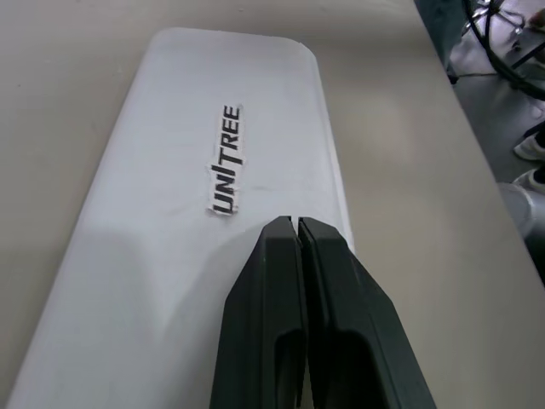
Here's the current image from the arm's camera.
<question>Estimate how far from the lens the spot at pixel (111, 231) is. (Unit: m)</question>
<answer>approx. 0.097 meters</answer>
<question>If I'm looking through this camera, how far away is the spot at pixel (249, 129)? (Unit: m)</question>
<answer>approx. 0.123 meters</answer>
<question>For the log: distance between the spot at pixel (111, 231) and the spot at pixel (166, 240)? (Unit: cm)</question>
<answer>approx. 1.7 centimeters</answer>
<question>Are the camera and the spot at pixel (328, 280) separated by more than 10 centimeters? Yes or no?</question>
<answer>no</answer>
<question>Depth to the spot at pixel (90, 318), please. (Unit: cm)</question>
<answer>approx. 8.3 centimeters</answer>
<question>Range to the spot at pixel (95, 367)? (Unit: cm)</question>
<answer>approx. 7.7 centimeters</answer>
